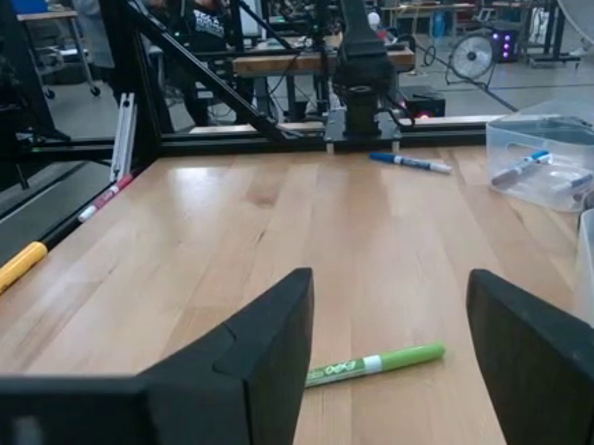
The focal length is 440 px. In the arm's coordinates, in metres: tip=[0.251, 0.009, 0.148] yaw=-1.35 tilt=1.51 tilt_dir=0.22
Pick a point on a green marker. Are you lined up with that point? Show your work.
Green marker: at (373, 365)
Going straight down, the gripper lands: below the picture
Gap right in the picture ~ 0.003 m
Gap up in the picture ~ 0.144 m
Picture right, in the arm's axes = (cos(yaw), sin(yaw)) = (cos(-1.35), sin(-1.35)) = (0.219, -0.976)
Picture up, in the arm's axes = (-sin(yaw), cos(yaw)) = (0.976, 0.219)
Move = gap right * picture right + gap up * picture up = 0.003 * (0.219, -0.976) + 0.144 * (0.976, 0.219) = (0.141, 0.029) m
New position = tip + move = (0.251, 0.009) + (0.141, 0.029) = (0.392, 0.038) m
Distance to move = sqrt(0.141**2 + 0.029**2) = 0.144 m
Lined up (within 0.02 m)? 0.144 >= 0.02, so no
